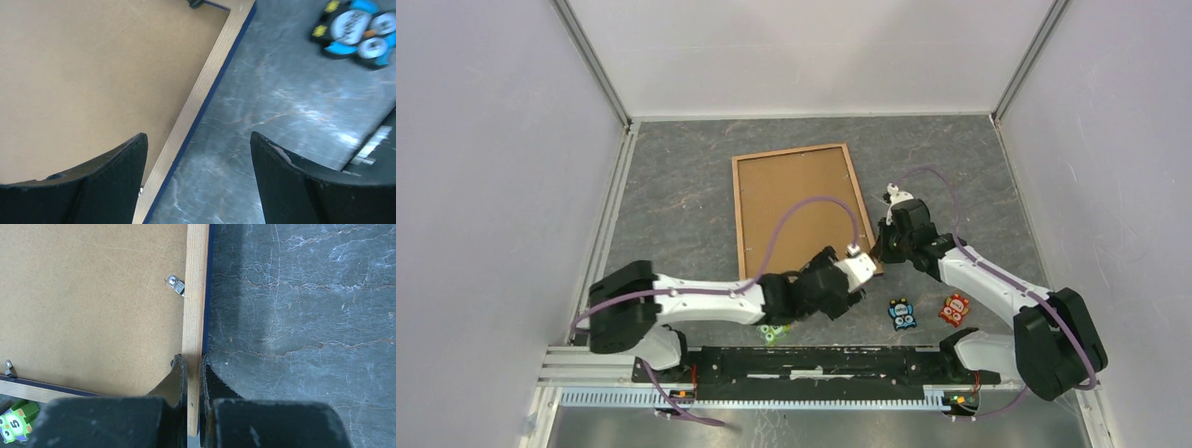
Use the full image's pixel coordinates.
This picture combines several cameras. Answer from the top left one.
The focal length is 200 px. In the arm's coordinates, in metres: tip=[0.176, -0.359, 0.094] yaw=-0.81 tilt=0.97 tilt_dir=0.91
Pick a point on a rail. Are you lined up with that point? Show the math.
Rail: pixel (205, 88)
Where the gripper would land if it went straight down: (215, 133)
Offset right in the image ≈ -0.005 m
Offset up in the image ≈ 0.046 m
Image right, in the arm's axes = (cos(yaw), sin(yaw)) = (cos(-0.81), sin(-0.81)) = (0.689, -0.724)
Image up, in the arm's axes = (-sin(yaw), cos(yaw)) = (0.724, 0.689)
Move = offset right * image right + offset up * image up = -0.005 * (0.689, -0.724) + 0.046 * (0.724, 0.689) = (0.030, 0.035) m
Target = tip + move = (0.176, -0.359) + (0.030, 0.035) = (0.206, -0.324) m
Length of the move = sqrt(0.030^2 + 0.035^2) = 0.046 m
Lined up (within 0.02 m)? 0.046 >= 0.02, so no
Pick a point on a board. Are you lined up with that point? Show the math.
Board: pixel (93, 70)
Where the gripper would land if it went straight down: (215, 133)
Offset right in the image ≈ -0.156 m
Offset up in the image ≈ 0.082 m
Image right, in the arm's axes = (cos(yaw), sin(yaw)) = (cos(-0.81), sin(-0.81)) = (0.689, -0.724)
Image up, in the arm's axes = (-sin(yaw), cos(yaw)) = (0.724, 0.689)
Move = offset right * image right + offset up * image up = -0.156 * (0.689, -0.724) + 0.082 * (0.724, 0.689) = (-0.048, 0.169) m
Target = tip + move = (0.176, -0.359) + (-0.048, 0.169) = (0.128, -0.190) m
Length of the move = sqrt((-0.048)^2 + 0.169^2) = 0.176 m
Lined up (within 0.02 m)? 0.176 >= 0.02, so no
